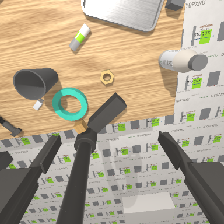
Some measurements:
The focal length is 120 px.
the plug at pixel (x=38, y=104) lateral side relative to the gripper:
Left
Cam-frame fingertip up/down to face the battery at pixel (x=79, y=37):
Up
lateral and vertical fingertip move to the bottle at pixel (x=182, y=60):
Right: 6.4 inches, up: 2.5 inches
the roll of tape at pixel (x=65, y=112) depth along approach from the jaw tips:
11.2 inches
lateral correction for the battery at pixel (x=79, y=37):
Left
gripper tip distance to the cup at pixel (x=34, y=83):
12.4 inches
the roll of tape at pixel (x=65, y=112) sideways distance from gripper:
Left: 5.9 inches
